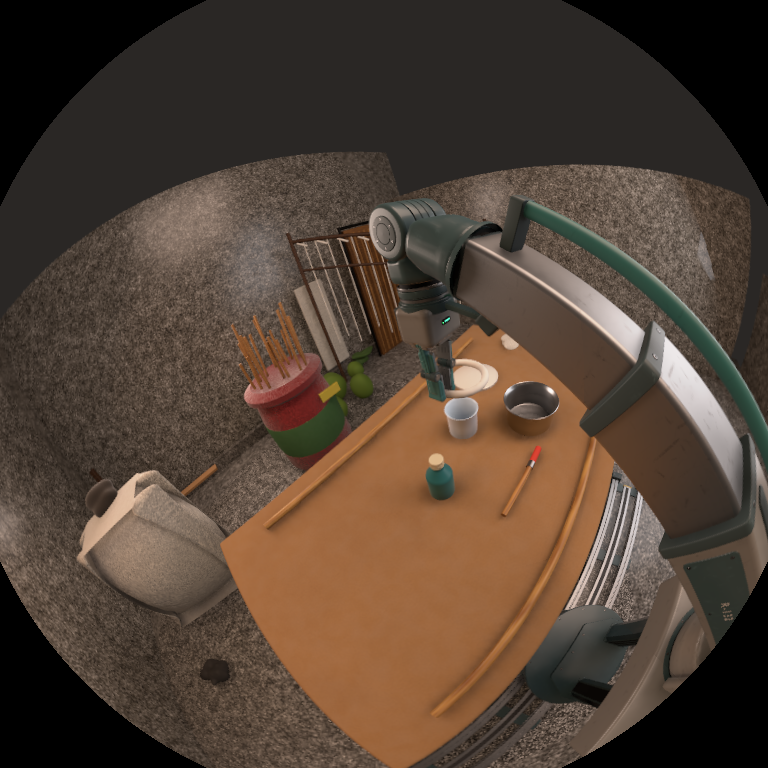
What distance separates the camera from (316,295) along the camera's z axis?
2415mm

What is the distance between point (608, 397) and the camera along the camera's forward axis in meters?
0.12

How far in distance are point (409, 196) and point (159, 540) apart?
3887 millimetres

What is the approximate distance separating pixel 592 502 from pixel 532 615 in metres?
0.31

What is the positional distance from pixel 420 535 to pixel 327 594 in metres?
0.27

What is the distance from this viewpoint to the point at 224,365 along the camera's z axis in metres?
2.08

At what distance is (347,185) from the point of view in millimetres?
2416

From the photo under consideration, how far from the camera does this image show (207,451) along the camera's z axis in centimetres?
208.6

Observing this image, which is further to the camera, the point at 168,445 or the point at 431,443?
the point at 168,445

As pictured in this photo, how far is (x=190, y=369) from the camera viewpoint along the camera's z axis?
1.85 m

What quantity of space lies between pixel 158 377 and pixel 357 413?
1908 mm

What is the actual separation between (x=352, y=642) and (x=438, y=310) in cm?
65.2

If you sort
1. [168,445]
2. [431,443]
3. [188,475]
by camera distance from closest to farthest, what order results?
[431,443]
[168,445]
[188,475]

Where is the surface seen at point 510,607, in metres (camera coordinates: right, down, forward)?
(0.255, 0.451, 0.328)

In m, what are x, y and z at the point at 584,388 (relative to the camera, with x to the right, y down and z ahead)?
(0.144, 0.003, 0.144)

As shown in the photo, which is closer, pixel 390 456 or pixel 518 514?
pixel 518 514

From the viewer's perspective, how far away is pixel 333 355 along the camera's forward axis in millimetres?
2648

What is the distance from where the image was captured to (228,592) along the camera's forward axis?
3.456 feet

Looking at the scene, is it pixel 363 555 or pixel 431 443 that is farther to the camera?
pixel 431 443

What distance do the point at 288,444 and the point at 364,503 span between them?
1.19 meters

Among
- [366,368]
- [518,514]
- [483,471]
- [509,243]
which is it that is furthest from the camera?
[366,368]

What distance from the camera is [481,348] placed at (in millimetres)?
1154

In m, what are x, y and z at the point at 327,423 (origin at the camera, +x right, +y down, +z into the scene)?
(-0.392, 0.274, 1.726)
